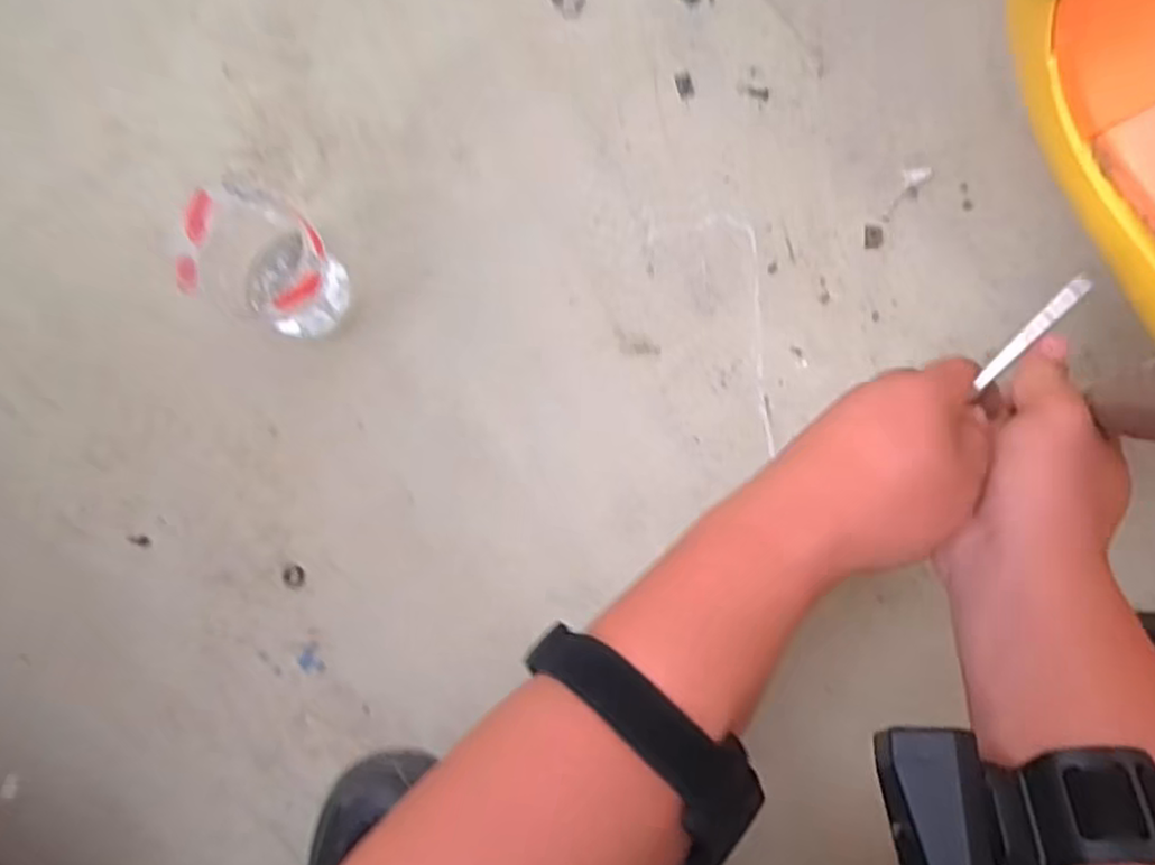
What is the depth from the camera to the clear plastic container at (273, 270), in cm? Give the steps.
Opposite edges: (179, 223), (351, 296)
True span across the view ≈ 13.4 cm
Span in the image = sqrt((351 - 179)^2 + (296 - 223)^2) = 187 px
Focal length ≈ 780 px
Distance from the camera = focal length * true span / span in the image = 780 * 13.4 / 187 = 55.9 cm
